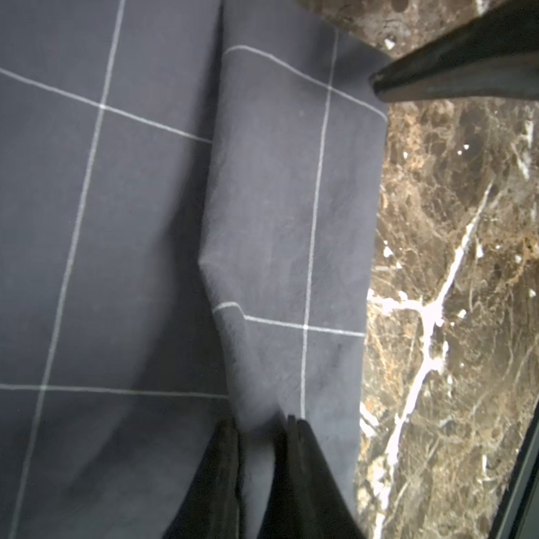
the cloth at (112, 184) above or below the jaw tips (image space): above
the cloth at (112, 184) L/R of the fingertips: left
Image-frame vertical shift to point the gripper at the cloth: up
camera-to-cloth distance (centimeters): 10.8
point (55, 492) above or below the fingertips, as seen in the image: below
